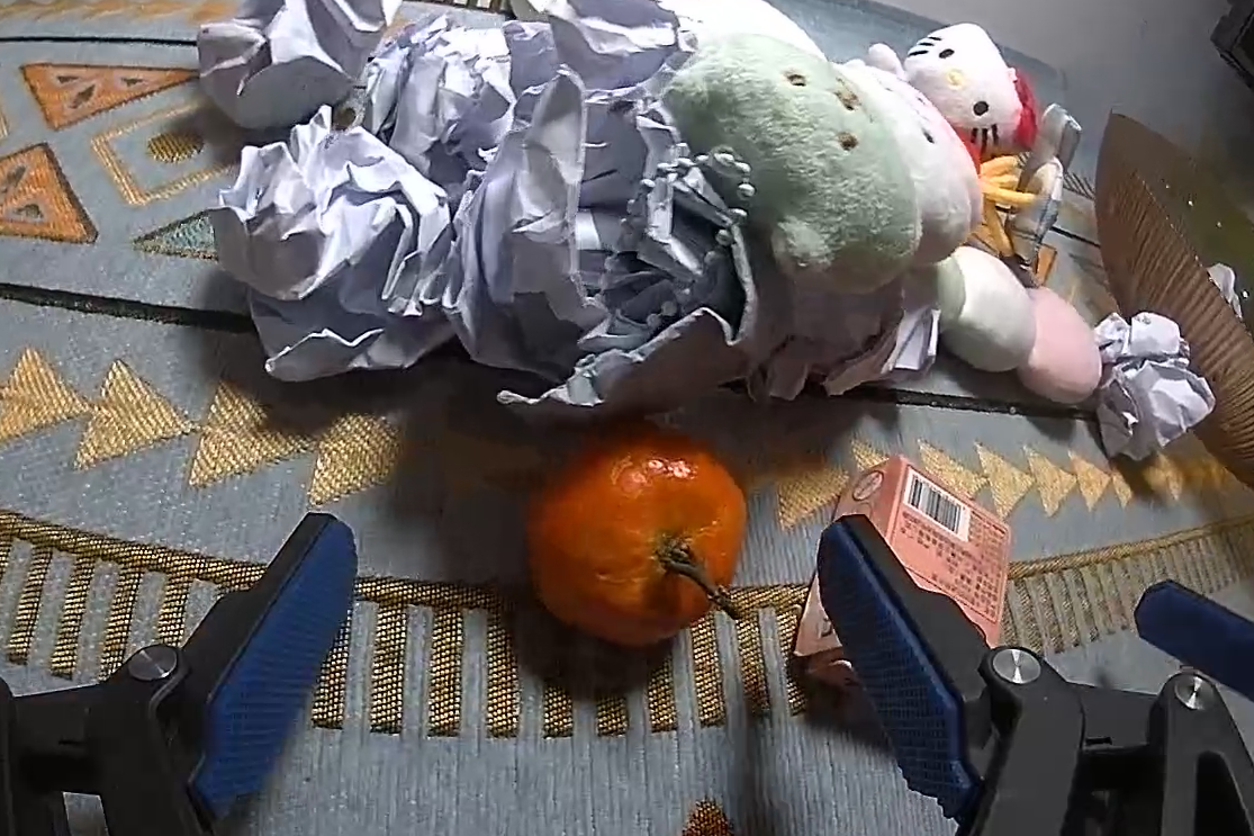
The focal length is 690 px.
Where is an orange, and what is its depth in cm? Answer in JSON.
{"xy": [633, 539], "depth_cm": 10.8}
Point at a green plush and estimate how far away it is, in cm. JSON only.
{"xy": [794, 160], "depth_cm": 10.1}
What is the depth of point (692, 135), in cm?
10.8
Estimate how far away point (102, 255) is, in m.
0.150
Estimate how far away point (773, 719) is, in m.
0.125
